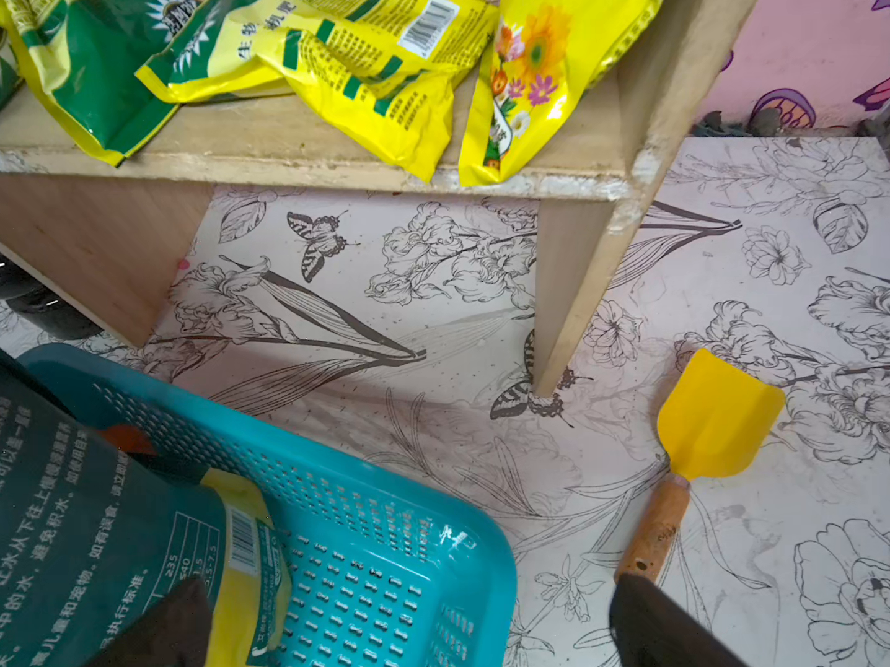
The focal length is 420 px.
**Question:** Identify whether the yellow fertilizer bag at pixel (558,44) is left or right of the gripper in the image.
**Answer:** right

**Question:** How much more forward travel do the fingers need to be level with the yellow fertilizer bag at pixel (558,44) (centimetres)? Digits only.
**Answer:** 10.9

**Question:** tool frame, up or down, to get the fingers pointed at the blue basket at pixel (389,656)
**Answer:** down

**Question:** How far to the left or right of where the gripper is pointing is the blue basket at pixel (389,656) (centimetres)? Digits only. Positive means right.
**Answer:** -1.8

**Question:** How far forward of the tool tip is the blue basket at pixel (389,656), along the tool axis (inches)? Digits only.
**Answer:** 4.2

